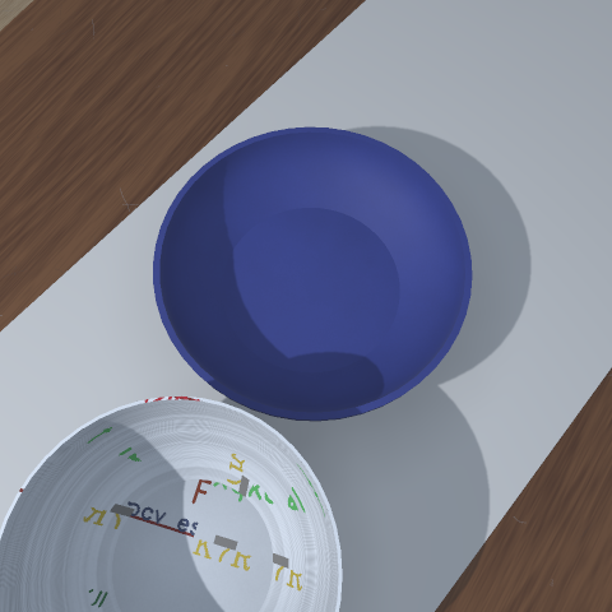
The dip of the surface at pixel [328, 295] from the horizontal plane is 0 degrees.
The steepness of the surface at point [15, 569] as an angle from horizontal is 81 degrees.
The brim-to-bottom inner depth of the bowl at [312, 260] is 1 in.
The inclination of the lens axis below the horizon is 70 degrees.
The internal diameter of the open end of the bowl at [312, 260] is 5 in.
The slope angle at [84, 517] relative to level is 56 degrees.
